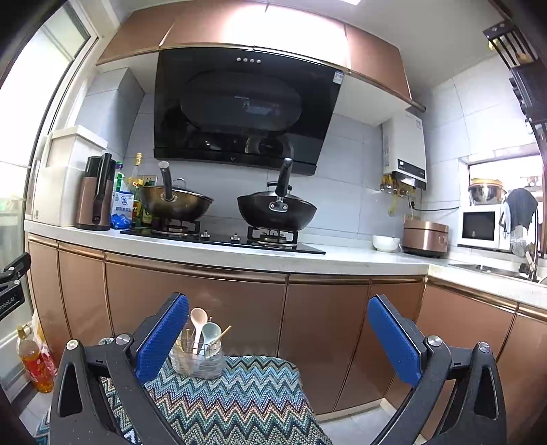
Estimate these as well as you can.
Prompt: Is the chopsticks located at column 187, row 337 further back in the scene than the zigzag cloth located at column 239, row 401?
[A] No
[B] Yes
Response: [B] Yes

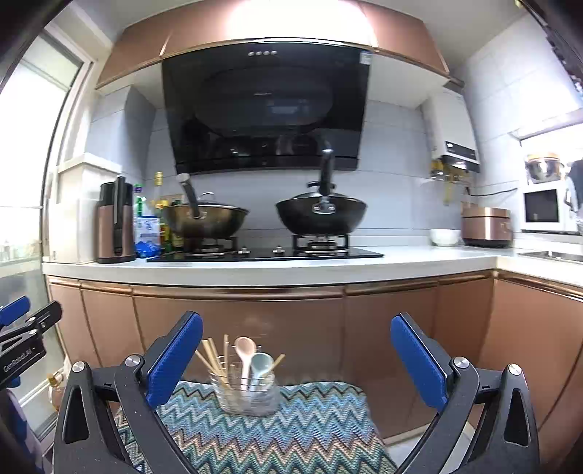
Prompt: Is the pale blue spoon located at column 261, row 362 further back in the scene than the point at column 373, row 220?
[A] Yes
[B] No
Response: [B] No

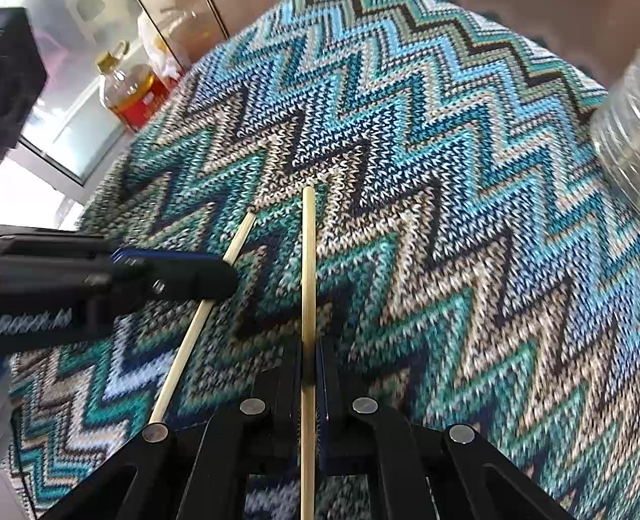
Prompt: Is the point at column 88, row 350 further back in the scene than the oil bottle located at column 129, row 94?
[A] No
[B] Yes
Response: [A] No

